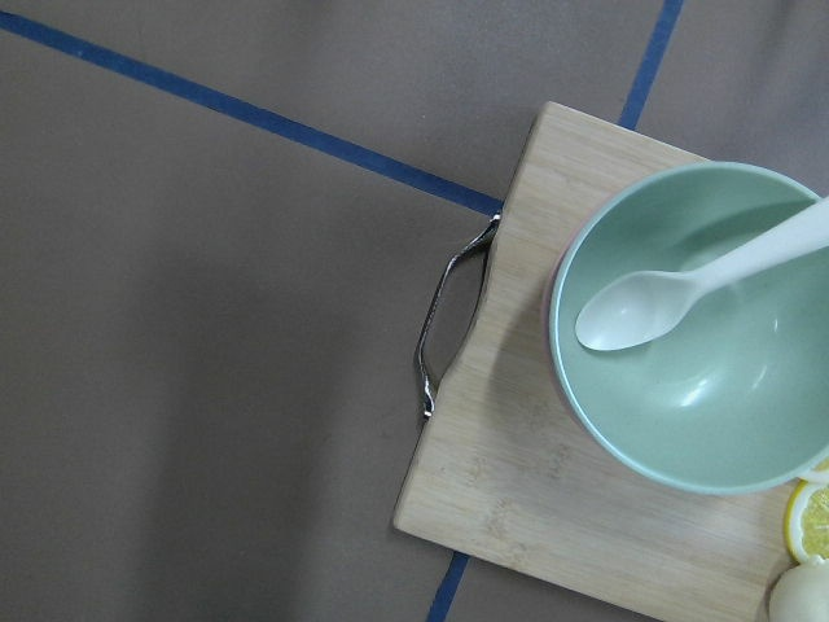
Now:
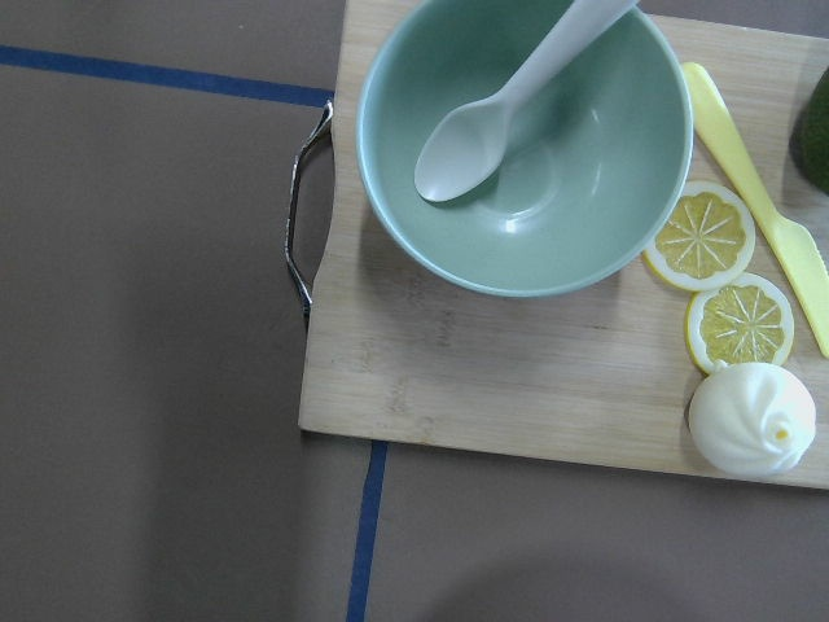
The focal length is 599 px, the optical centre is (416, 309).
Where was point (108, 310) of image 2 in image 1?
[227, 365]
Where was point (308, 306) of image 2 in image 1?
[429, 408]
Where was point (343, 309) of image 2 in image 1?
[464, 420]
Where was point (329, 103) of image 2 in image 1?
[497, 215]
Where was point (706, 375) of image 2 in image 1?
[797, 563]
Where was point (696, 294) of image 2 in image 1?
[804, 483]
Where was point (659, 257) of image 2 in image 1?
hidden
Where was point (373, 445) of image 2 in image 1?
[456, 554]
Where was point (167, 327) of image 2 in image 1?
[283, 395]
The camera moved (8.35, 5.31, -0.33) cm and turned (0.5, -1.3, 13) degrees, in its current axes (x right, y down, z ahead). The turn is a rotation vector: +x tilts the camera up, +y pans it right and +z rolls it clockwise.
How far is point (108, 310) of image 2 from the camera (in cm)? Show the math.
Match in image 1: (227, 365)
Lens distortion: small
Without the rotation = (227, 365) rotated by (-0.5, 1.3, -13) degrees = (259, 409)
Parallax in x = 259 - 108 = 151 px
Pixels from centre = 259 - 416 = -157 px
Depth = (focal length * move right - pixels from centre * move ahead) / parallax = (599 * 8.35 - (-157) * (-0.33)) / 151 = (5001.65 - 51.81) / 151 = 4949.84 / 151 = 32.8 cm
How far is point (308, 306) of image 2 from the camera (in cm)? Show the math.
Match in image 1: (429, 408)
Lens distortion: small
Without the rotation = (429, 408) rotated by (-0.5, 1.3, -13) degrees = (465, 406)
Parallax in x = 465 - 308 = 157 px
Pixels from centre = 465 - 416 = 49 px
Depth = (focal length * move right - pixels from centre * move ahead) / parallax = (599 * 8.35 - 49 * (-0.33)) / 157 = (5001.65 - (-16.17)) / 157 = 5017.82 / 157 = 32.0 cm
